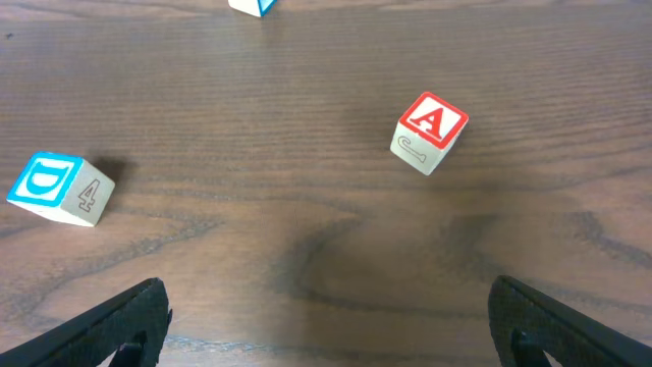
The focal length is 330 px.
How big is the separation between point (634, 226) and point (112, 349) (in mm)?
250

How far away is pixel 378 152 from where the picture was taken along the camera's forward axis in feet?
0.687

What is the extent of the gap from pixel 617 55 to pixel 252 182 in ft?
0.914

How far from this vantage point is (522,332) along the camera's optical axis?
77 millimetres

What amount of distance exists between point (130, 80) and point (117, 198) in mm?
95

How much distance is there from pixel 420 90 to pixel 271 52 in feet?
0.372

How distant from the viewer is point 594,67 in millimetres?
236

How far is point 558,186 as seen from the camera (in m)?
0.197

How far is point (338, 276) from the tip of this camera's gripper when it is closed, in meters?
0.084

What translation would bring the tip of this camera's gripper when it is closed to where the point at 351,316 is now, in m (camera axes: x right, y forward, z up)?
(0.015, 0.073, -0.033)

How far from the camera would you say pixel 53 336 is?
64 mm

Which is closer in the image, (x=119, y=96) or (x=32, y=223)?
(x=32, y=223)

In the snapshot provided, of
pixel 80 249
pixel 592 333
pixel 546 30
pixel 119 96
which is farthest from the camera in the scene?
pixel 546 30

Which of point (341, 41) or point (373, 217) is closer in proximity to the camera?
point (373, 217)

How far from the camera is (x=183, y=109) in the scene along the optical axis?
22.7 centimetres

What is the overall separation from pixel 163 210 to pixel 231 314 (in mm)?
74

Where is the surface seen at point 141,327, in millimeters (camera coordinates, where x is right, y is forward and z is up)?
(-47, 85, -38)

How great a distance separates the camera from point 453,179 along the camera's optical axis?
0.655 feet

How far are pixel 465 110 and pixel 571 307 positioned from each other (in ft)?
0.422

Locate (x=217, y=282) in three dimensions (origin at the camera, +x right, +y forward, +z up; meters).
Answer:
(-0.056, 0.176, -0.054)

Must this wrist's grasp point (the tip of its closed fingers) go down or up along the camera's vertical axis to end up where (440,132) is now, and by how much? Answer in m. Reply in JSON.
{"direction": "up", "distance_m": 0.062}

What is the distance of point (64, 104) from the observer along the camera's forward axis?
231 mm

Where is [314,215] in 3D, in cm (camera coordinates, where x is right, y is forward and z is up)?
(-0.5, 19.2, -1.9)

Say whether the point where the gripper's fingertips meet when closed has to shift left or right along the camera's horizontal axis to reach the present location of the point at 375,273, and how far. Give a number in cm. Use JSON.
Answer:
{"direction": "right", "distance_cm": 2.8}

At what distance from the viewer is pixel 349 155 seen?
0.209 m

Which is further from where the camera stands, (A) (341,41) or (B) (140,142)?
(A) (341,41)

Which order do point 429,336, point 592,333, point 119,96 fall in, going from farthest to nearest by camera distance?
point 119,96 → point 429,336 → point 592,333
